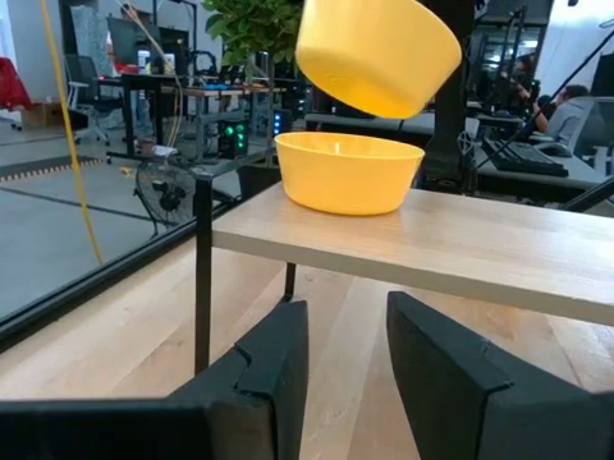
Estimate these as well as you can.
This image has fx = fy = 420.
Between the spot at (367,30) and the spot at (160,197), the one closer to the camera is the spot at (367,30).
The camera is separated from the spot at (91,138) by 4.374 m.
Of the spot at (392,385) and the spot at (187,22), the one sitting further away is the spot at (187,22).
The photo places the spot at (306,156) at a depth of 0.302 m.
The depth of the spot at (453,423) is 0.068 m.
